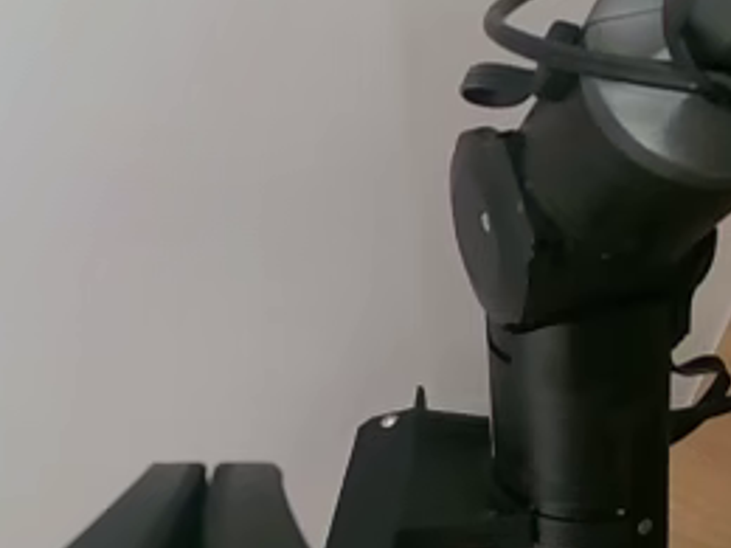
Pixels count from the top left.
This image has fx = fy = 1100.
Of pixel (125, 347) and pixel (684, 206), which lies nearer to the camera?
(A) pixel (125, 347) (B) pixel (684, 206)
B

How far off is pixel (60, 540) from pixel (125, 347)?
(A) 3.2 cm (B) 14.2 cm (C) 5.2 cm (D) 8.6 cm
D

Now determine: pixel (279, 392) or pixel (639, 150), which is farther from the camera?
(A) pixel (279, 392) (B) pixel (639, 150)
A

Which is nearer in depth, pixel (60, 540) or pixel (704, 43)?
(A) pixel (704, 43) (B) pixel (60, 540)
A

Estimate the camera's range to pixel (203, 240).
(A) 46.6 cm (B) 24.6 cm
A

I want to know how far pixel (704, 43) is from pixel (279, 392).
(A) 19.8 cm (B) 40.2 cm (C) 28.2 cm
C

